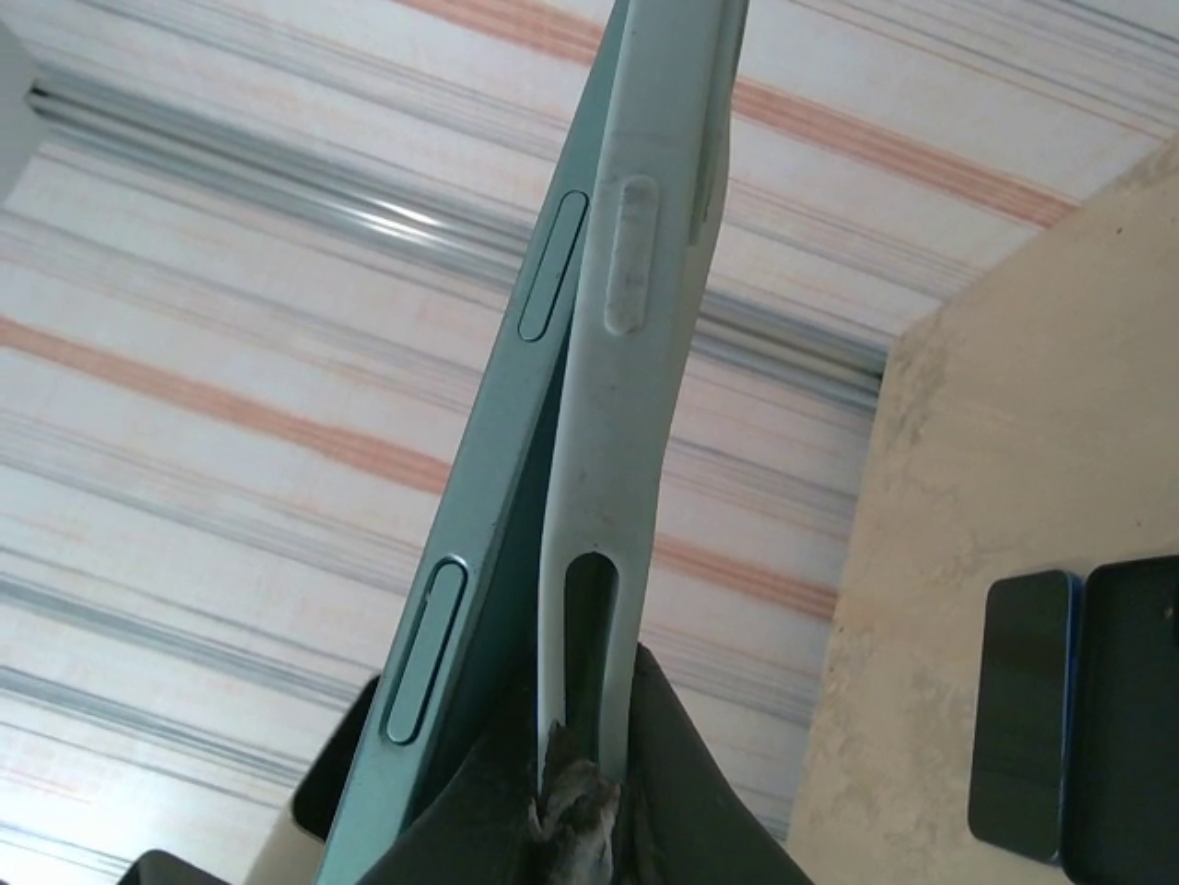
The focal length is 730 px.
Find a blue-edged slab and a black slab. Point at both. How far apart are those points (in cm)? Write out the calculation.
Blue-edged slab: pixel (1030, 712), depth ≈ 38.3 cm
Black slab: pixel (1132, 721), depth ≈ 32.9 cm
Offset across the image ≈ 2.1 cm
Depth offset = 38.3 - 32.9 = 5.4 cm
Straight-line distance = sqrt(offset across the image^2 + depth offset^2) = sqrt(2.1^2 + 5.4^2) = 5.8 cm
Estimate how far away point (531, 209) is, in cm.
72.9
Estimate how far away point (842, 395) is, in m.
0.798
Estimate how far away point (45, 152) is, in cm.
77.6
